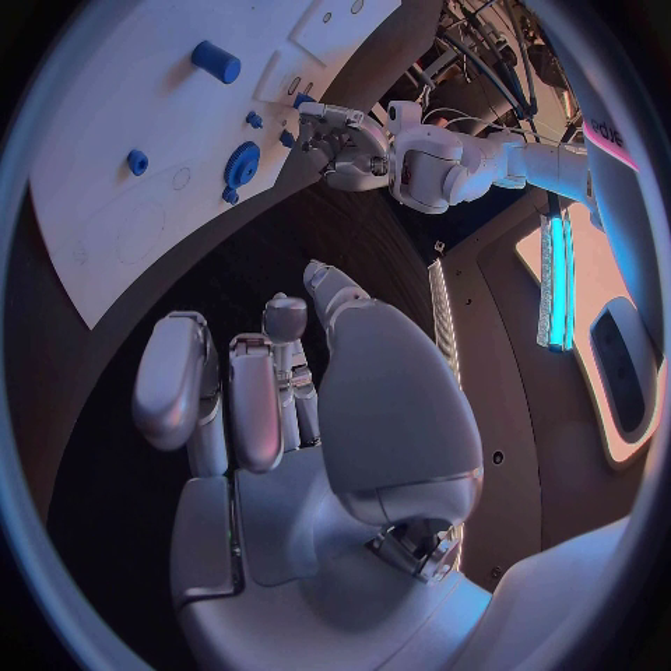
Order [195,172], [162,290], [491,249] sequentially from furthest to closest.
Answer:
[491,249]
[162,290]
[195,172]

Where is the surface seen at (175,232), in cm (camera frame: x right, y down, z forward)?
(-20.3, -10.8, 18.2)

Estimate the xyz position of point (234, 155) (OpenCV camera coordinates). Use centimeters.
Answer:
(-12.6, -18.8, 18.3)

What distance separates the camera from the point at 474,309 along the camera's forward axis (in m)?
1.639

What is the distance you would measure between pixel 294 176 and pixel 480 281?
2.232 metres

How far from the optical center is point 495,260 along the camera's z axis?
5.407ft

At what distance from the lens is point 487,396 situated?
3.709 feet

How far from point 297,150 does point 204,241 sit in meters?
0.253

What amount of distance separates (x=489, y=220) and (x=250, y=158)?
3.307 meters

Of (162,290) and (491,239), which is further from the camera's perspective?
(491,239)

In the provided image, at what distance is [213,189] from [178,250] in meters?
0.100

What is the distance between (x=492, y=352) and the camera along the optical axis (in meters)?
1.255

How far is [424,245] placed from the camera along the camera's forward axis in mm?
2574

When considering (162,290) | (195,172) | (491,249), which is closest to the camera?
(195,172)

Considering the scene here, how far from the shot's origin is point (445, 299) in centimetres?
209.1

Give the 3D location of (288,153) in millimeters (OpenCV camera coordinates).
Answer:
(-86, -299, 310)

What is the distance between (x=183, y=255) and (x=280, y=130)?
229mm

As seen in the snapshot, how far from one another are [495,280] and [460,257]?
79.6 cm

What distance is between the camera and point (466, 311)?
1.734 metres

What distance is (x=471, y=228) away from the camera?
2.210 metres

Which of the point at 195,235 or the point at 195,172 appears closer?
the point at 195,172

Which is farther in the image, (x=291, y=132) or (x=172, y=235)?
(x=291, y=132)

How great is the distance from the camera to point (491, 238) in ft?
6.071
